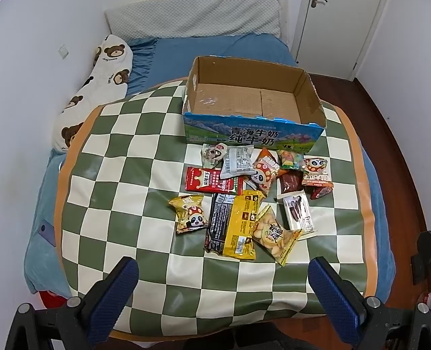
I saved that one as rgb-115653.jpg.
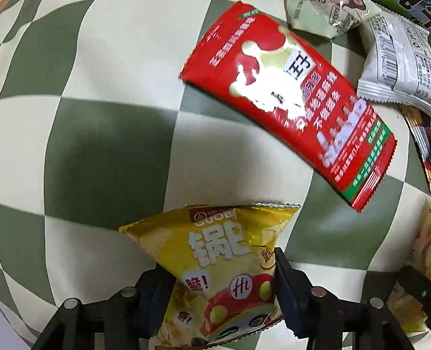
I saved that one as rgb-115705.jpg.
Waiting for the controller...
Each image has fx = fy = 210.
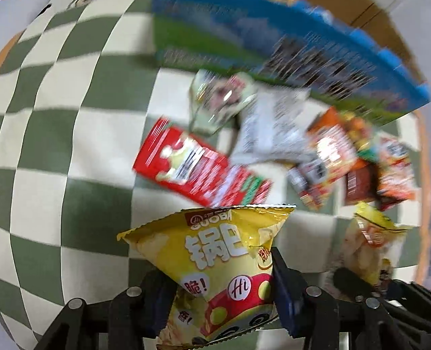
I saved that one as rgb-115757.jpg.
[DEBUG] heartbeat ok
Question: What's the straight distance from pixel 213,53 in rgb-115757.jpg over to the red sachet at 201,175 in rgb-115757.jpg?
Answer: 0.108 m

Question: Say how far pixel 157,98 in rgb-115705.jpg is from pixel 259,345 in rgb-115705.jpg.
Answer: 0.181 m

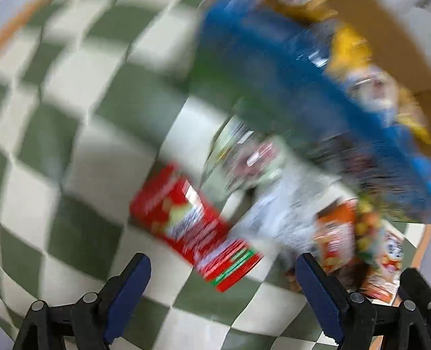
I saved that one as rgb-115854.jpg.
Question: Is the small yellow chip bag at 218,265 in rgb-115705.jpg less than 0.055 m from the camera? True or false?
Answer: false

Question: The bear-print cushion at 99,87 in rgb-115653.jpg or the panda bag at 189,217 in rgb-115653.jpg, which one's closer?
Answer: the panda bag

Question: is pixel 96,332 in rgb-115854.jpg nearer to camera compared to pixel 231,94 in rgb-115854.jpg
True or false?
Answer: true

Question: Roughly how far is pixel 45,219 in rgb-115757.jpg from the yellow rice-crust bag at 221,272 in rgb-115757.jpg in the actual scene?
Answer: 0.172 m

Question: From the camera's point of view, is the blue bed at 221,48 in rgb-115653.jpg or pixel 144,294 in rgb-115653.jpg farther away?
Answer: the blue bed at 221,48 in rgb-115653.jpg

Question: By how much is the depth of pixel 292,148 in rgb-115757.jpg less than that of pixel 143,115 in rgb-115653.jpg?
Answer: 0.375 m

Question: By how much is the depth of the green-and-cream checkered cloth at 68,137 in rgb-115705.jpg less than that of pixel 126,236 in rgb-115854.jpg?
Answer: 0.072 m

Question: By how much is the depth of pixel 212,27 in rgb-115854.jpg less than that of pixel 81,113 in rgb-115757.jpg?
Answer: 0.079 m

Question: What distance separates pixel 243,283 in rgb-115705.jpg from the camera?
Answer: 0.081 m

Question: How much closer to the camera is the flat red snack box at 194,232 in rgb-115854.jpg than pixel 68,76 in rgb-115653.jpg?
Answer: 0.781 m

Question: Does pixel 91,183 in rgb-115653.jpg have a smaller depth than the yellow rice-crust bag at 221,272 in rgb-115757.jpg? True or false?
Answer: false

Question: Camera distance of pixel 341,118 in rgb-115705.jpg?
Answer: 0.098 m

